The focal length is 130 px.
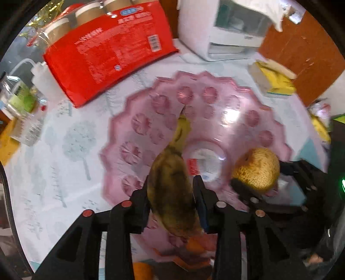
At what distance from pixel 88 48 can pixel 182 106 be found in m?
0.21

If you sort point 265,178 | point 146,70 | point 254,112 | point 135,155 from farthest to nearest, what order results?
1. point 146,70
2. point 254,112
3. point 135,155
4. point 265,178

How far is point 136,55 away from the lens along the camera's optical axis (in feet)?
0.73

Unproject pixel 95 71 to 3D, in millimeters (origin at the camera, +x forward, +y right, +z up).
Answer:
(191, -144, 142)

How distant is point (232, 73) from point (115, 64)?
0.948 feet

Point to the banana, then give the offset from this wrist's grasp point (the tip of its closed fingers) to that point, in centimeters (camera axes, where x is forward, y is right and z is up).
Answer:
(173, 190), offset (-4.9, 0.1, 0.7)

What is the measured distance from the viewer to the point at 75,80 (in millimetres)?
177

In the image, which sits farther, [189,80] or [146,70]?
[146,70]

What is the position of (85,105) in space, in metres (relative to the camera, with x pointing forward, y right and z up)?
(0.240, -0.192, 0.091)

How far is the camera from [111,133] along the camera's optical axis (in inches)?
5.89

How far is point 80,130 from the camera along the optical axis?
22.0cm

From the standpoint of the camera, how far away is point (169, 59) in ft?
0.96

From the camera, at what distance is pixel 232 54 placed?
0.30 meters

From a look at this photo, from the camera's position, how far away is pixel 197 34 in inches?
9.23

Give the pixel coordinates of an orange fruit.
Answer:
[142, 270]

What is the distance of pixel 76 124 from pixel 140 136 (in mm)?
165

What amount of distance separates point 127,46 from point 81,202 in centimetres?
30.6

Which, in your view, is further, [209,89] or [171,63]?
[171,63]

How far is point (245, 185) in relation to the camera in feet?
0.44
